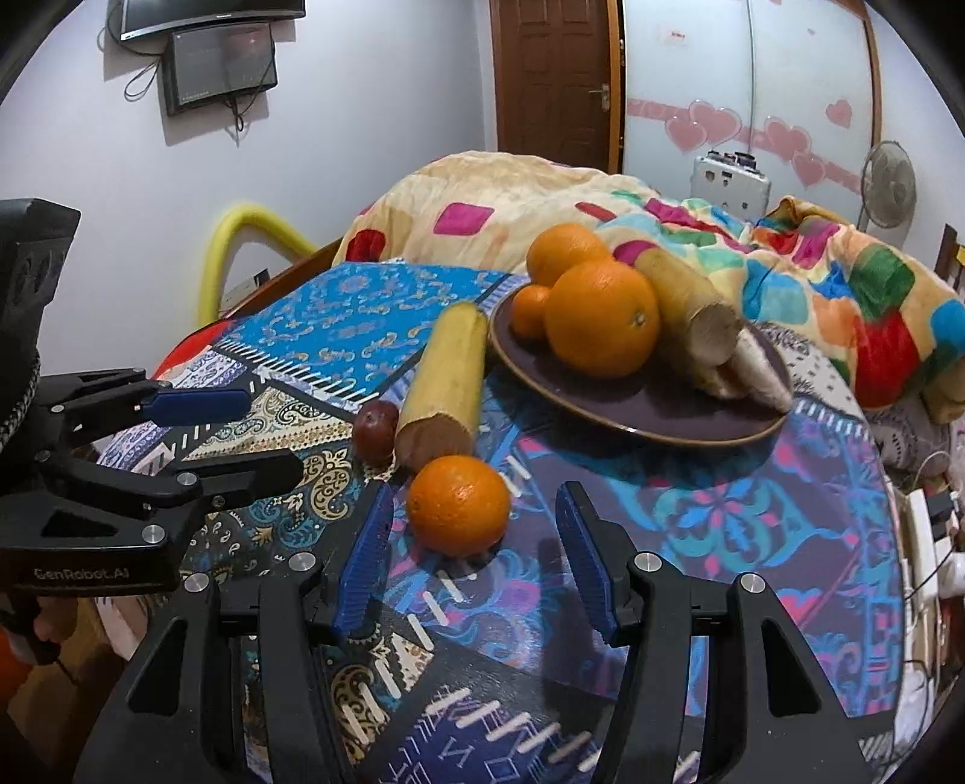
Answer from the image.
How wide is the small orange near (457,502), for grasping purposes?
A. 7 cm
B. 4 cm
-> B.
Depth of the brown plate from the viewer?
A. 30 cm
B. 10 cm
C. 18 cm
D. 6 cm
-> C.
